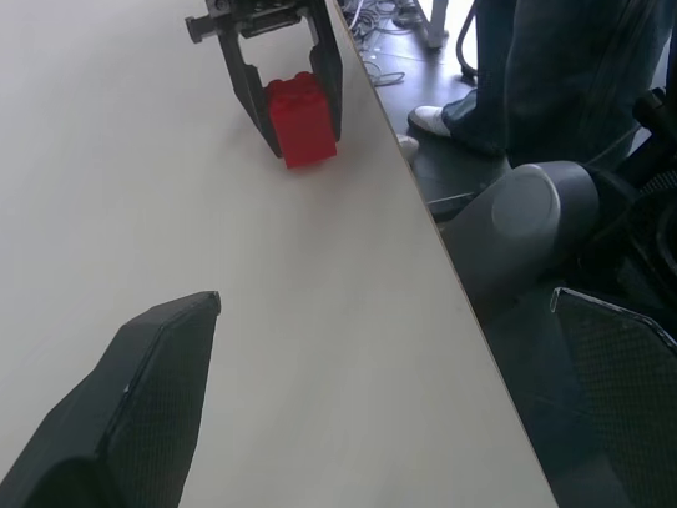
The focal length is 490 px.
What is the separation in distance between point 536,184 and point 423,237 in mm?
218

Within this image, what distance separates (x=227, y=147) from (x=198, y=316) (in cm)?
23.5

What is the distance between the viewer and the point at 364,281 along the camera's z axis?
0.246 metres

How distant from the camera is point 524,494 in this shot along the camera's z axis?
18.7 centimetres

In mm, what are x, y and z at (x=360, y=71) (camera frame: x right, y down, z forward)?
(15, -121, 331)

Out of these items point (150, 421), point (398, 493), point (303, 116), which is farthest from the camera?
point (303, 116)

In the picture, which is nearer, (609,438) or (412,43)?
(609,438)

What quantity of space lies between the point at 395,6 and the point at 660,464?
168.4cm

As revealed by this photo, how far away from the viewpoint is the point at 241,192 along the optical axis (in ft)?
0.939

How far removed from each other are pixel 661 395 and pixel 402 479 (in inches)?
5.67

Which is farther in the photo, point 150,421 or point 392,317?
point 392,317

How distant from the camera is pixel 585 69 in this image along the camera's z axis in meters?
0.798

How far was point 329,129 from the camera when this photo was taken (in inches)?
11.03

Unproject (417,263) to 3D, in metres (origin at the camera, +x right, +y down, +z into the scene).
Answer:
(0.039, 0.005, 0.248)

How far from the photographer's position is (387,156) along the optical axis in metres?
0.287

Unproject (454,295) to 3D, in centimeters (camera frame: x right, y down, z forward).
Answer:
(5.5, 2.0, 23.6)

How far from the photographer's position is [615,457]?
80mm

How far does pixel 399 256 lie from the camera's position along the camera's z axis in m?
0.252

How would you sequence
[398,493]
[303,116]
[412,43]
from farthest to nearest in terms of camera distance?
[412,43]
[303,116]
[398,493]

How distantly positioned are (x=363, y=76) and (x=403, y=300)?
16.6 cm

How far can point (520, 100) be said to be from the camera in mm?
863

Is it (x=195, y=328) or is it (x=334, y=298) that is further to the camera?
(x=334, y=298)

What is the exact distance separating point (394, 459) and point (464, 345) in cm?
6.0
